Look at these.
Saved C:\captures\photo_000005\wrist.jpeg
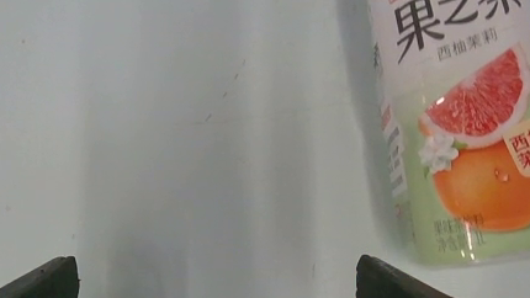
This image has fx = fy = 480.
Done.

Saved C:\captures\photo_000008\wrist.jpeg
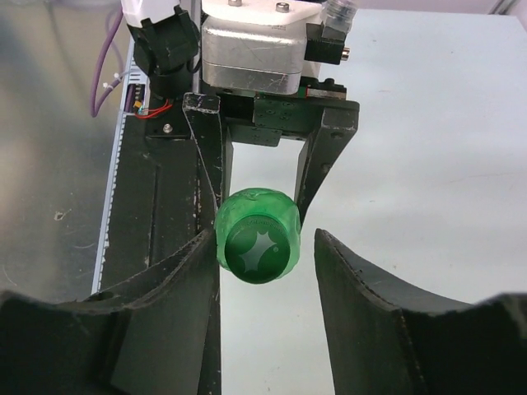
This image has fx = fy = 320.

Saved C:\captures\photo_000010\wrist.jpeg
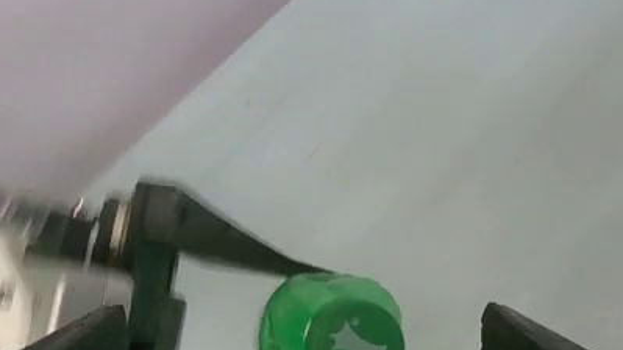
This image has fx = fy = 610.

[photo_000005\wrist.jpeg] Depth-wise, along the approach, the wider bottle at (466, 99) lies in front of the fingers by 0.106 m.
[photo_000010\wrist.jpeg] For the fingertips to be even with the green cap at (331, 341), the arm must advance 0.019 m.
